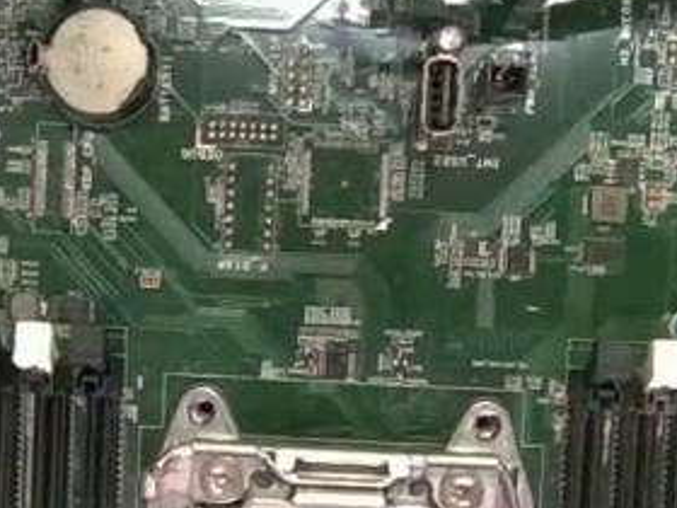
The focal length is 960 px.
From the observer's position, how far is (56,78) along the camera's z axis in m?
0.186

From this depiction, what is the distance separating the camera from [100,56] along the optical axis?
0.186 meters

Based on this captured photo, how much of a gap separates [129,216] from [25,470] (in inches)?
2.16

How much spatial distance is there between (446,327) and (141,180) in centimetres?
6.7

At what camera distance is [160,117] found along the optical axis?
19.2cm

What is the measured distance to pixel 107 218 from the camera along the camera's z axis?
191 mm

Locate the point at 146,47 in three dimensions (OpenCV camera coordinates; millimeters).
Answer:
(-37, -39, 187)

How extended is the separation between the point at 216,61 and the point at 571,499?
112 millimetres

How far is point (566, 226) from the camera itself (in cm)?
19.3

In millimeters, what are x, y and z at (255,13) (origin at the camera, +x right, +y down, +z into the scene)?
(-17, -47, 194)

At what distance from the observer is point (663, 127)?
0.194 meters

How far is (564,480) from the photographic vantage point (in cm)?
18.9

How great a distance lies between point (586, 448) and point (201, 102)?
102mm

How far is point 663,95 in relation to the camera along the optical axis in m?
0.195

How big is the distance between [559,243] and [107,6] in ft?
0.327

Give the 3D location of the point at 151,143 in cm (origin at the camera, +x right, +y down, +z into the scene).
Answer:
(-3.7, -2.2, 19.2)

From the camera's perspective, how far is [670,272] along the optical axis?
19.3 centimetres

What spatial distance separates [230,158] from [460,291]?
5.3 cm
